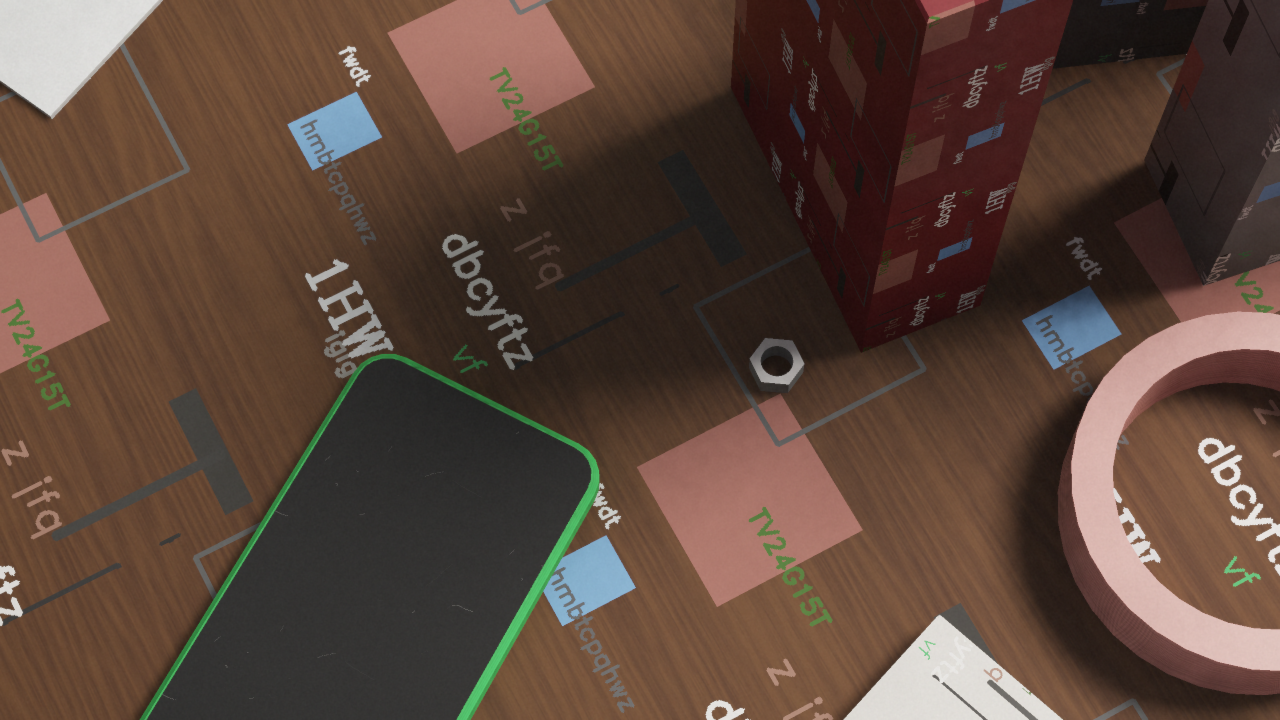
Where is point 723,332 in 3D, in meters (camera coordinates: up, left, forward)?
(0.008, -0.023, 0.683)

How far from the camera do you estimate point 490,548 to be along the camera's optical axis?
0.65 m

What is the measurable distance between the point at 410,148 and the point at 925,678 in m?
0.21

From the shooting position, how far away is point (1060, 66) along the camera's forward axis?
0.71 metres

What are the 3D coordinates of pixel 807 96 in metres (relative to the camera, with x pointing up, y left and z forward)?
(0.066, -0.042, 0.630)

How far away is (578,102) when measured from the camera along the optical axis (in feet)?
2.33

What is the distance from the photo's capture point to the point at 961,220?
0.62 metres

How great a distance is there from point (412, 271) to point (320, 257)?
2.6 centimetres

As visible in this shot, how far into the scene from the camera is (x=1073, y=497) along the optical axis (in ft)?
2.10

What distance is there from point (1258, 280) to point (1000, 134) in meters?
0.14

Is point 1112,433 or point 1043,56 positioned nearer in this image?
point 1043,56

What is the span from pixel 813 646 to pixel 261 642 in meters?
0.14

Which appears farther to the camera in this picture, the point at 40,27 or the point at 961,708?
the point at 40,27

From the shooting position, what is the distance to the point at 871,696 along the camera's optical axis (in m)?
0.63

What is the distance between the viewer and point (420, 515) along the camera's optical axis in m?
0.66

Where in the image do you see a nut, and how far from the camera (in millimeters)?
(776, 350), 677 millimeters

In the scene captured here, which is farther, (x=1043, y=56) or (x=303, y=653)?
(x=303, y=653)

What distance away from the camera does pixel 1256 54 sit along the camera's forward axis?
1.970 feet
